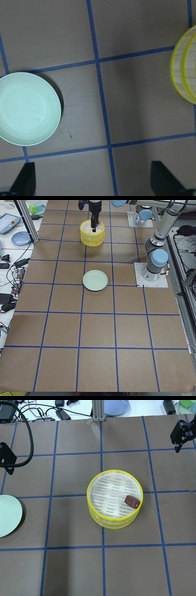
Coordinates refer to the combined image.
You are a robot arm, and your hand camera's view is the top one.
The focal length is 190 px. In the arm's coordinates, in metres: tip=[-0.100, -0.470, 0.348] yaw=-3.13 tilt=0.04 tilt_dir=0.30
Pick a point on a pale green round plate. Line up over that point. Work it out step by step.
Pale green round plate: at (23, 108)
Going straight down, the gripper lands at: (87, 103)
Gap right in the picture ≈ -0.178 m
Gap up in the picture ≈ -0.011 m
Picture right, in the arm's axes = (cos(yaw), sin(yaw)) = (cos(-3.13), sin(-3.13)) = (-1.000, -0.012)
Picture up, in the arm's axes = (-sin(yaw), cos(yaw)) = (0.012, -1.000)
Move = gap right × picture right + gap up × picture up = -0.178 × (-1.000, -0.012) + (-0.011) × (0.012, -1.000) = (0.178, 0.013) m
New position = tip + move = (-0.100, -0.470) + (0.178, 0.013) = (0.078, -0.457) m
Length of the move = √(0.178² + 0.013²) = 0.178 m
Lined up before moving (within 0.02 m)? 0.178 ≥ 0.02, so no
